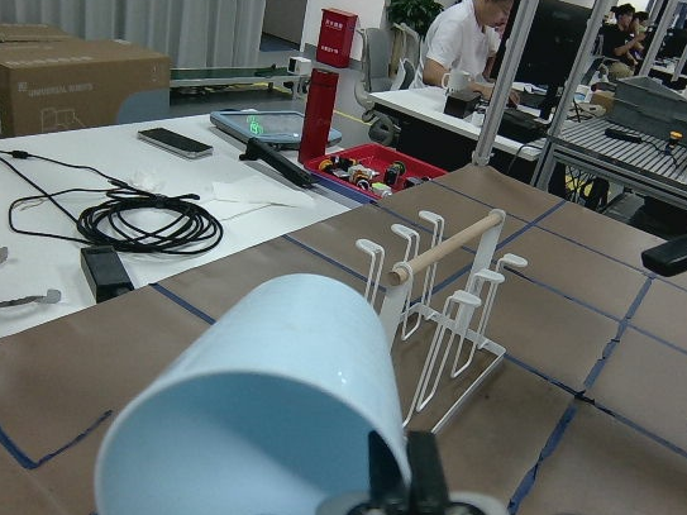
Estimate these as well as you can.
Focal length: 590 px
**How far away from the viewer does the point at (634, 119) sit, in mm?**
approximately 2230 mm

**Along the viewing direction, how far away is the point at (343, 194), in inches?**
approximately 49.7 in

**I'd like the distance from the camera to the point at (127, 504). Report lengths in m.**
approximately 0.154 m

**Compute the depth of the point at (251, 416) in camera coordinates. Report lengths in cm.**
approximately 19.9 cm

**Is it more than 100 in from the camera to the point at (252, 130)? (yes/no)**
no

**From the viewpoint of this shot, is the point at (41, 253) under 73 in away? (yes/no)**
yes

